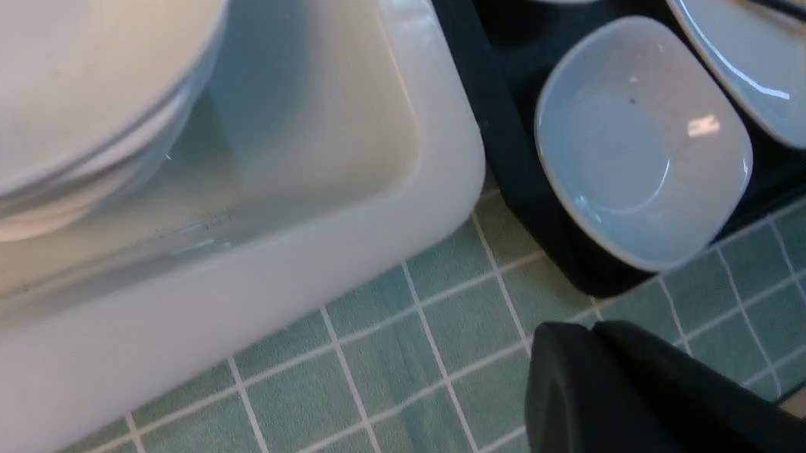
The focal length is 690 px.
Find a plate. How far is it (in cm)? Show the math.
Position in the image: (643, 143)
Edge pixels: (567, 54), (712, 237)
Size in pixels = √((712 − 567)² + (237 − 54)²) = 233 px
Physical size ≈ 12.3 cm
Distance from the camera = focal length × physical size / size in pixels = 690 × 12.3 / 233 = 36.4 cm
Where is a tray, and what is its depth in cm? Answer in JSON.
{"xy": [511, 34], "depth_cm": 38.6}
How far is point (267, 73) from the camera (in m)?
0.269
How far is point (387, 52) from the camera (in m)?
0.197
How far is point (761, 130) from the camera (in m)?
0.418
